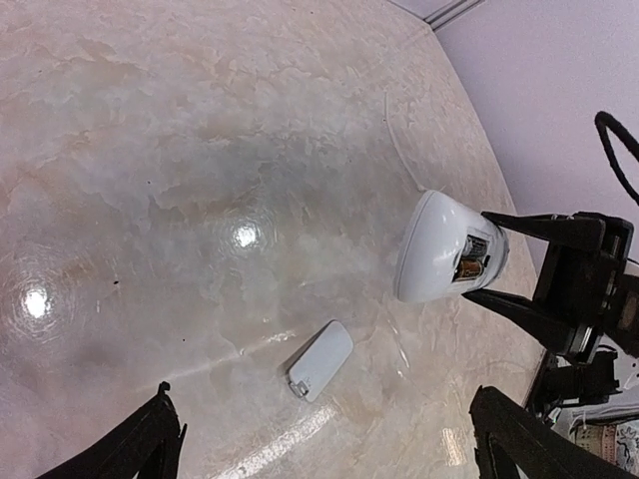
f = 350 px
Tell me the distance from the camera to the point at (x=367, y=380). I need it in centimetres. Leave out the unit.
25

Camera-to-point at (x=368, y=234) range, in centimetres? Leave out the unit.
30

Is it the point at (x=49, y=105) or the point at (x=568, y=181) that's closer to the camera?
point at (x=49, y=105)

Who's closer to the camera, the point at (x=478, y=112) or the point at (x=84, y=329)?
point at (x=84, y=329)

Not the pixel distance, the real one: how far is the point at (x=368, y=234) from the point at (x=49, y=105), in centimetres? Leave out the unit.
25

